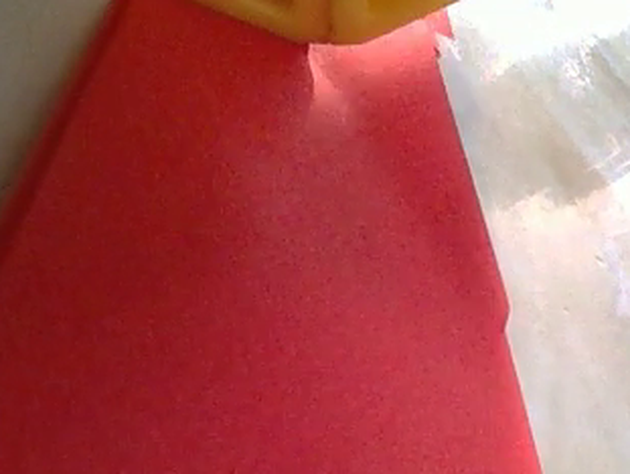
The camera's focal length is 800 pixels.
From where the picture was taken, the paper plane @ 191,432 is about 5.5 centimeters away.
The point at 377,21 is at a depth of 8.6 centimeters.
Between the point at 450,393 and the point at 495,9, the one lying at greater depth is the point at 495,9.
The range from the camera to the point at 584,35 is 19.0 centimeters.
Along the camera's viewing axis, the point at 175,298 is 6.0 centimeters out.
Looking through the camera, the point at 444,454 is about 7.6 centimeters away.
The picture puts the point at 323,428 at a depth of 6.5 centimeters.
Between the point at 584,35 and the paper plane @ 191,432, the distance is 16.4 centimeters.
